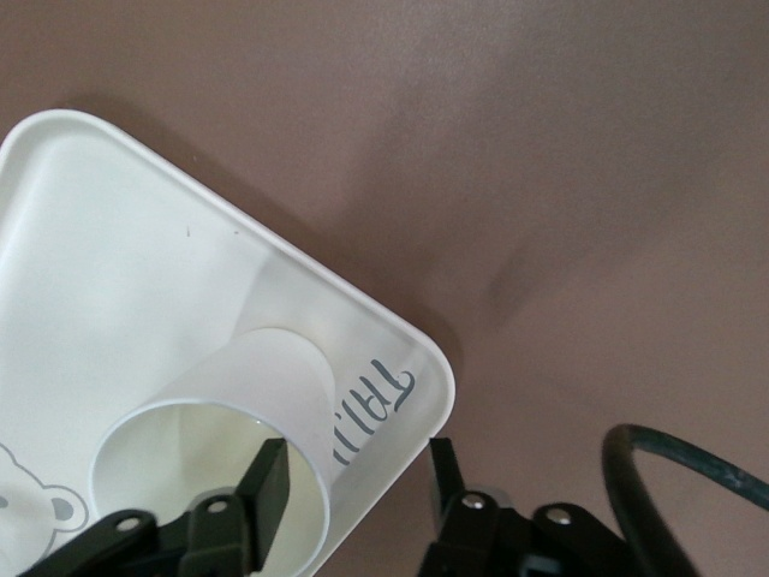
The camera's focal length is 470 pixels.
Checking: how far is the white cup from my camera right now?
20.1 centimeters.
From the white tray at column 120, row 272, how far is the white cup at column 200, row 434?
8.2 centimeters.
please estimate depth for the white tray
21.1 centimeters.
